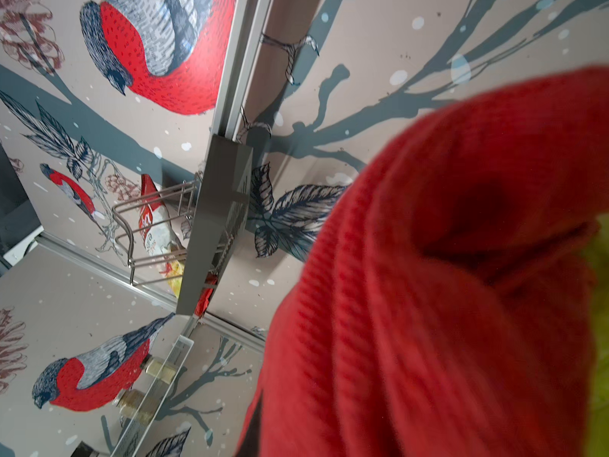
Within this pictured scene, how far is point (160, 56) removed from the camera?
0.362m

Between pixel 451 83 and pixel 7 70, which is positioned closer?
pixel 451 83

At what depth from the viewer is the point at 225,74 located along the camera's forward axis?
0.934 feet

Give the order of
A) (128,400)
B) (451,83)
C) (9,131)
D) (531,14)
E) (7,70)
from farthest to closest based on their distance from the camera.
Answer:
1. (128,400)
2. (9,131)
3. (7,70)
4. (451,83)
5. (531,14)

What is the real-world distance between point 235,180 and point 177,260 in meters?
0.234

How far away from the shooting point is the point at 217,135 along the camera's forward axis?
0.345 metres

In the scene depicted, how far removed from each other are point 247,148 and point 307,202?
6.63 inches

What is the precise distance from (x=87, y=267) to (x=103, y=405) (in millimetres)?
424

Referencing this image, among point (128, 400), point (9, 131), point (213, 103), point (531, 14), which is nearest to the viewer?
point (531, 14)

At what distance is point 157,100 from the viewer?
16.38 inches

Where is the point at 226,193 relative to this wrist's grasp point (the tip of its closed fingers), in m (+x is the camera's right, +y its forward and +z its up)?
(-0.091, 0.210, 0.089)

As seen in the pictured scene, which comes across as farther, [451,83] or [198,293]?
[198,293]

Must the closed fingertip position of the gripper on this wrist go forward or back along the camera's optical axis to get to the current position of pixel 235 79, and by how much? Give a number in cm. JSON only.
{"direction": "forward", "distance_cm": 19.6}

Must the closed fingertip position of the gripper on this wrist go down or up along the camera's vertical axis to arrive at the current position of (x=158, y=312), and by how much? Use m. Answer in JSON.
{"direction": "down", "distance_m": 0.239}

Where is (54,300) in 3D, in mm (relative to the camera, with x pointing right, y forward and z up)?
(-823, 815, -219)

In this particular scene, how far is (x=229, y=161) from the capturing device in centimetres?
33.2

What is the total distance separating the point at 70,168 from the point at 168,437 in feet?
2.542

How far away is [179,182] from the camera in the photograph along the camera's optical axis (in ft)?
1.784

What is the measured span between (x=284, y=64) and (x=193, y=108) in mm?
175

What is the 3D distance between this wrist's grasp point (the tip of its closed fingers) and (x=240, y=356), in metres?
1.003

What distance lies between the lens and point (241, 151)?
35.1cm

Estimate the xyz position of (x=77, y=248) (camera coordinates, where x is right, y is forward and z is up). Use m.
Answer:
(-0.808, 0.883, -0.066)

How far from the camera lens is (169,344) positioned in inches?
35.39

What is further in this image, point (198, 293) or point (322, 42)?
point (198, 293)

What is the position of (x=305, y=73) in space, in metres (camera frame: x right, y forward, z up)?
(0.000, 0.334, 0.189)

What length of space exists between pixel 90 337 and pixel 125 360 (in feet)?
0.434

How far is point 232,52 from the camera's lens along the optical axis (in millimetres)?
269
